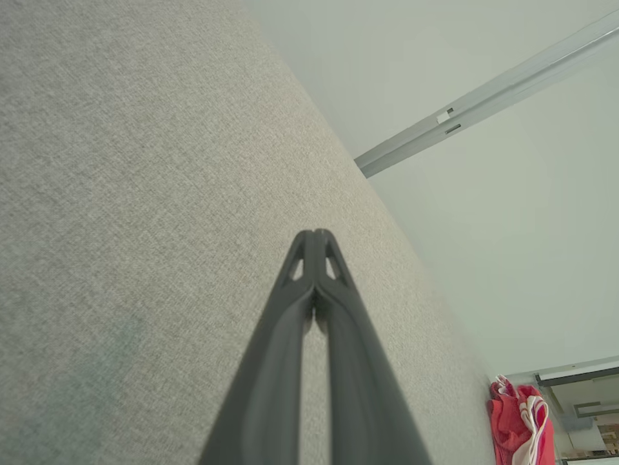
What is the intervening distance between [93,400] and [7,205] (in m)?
0.08

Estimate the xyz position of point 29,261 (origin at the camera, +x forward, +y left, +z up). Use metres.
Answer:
(0.117, 0.108, -0.011)

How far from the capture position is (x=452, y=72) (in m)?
0.64

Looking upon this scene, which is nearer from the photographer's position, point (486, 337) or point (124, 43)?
point (124, 43)

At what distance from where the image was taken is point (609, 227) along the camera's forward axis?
760 mm

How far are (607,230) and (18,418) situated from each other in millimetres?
1079

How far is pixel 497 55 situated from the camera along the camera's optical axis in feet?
1.99

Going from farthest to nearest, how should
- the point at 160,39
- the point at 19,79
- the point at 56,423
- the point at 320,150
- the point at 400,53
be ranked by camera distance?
the point at 400,53
the point at 320,150
the point at 160,39
the point at 19,79
the point at 56,423

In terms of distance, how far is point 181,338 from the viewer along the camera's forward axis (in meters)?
0.15

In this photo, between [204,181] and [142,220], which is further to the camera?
[204,181]

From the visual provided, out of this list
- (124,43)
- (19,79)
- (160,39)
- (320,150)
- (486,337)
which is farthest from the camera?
(486,337)

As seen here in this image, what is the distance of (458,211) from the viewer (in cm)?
82.8

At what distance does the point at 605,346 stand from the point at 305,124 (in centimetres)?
123.5

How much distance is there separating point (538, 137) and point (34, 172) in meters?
0.86

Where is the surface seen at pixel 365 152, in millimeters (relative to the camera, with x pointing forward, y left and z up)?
(780, -142, 200)

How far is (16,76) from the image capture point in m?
0.13

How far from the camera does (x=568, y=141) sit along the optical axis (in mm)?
676

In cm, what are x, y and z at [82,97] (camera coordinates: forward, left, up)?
(15.2, 11.5, 6.9)

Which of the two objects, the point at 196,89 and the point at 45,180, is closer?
the point at 45,180

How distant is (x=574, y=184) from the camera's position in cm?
72.3

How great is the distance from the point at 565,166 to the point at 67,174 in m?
0.91

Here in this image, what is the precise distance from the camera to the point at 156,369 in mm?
141

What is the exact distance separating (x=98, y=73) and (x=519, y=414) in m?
0.62
